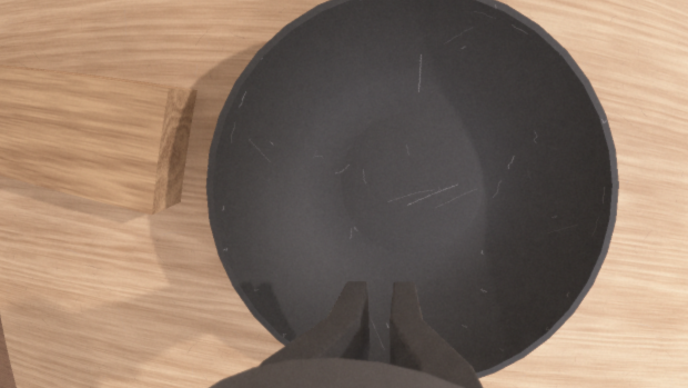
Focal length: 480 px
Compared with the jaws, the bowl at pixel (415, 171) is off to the right.
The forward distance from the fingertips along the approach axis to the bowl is 0.078m.
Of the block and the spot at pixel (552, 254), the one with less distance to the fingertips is the spot at pixel (552, 254).
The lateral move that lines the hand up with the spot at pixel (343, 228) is 0.022m to the left.
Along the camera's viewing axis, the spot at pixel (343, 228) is 0.221m out.
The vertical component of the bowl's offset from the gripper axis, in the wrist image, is 0.034m up.
